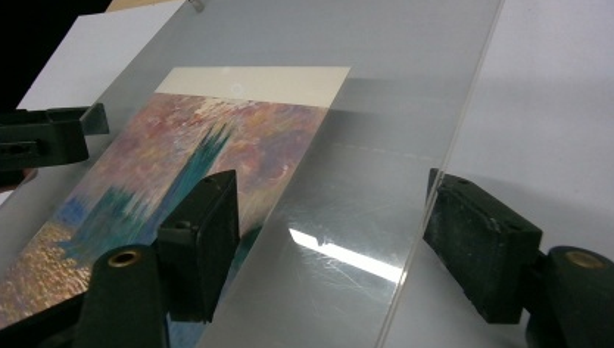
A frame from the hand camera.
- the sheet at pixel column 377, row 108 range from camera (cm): 14
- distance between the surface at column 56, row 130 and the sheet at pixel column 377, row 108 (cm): 16
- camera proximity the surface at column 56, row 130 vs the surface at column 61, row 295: surface at column 61, row 295
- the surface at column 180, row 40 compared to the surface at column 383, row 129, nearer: surface at column 383, row 129
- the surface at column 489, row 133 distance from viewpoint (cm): 12
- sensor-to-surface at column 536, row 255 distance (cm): 6
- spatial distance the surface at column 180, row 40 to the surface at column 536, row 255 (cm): 28
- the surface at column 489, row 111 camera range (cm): 12
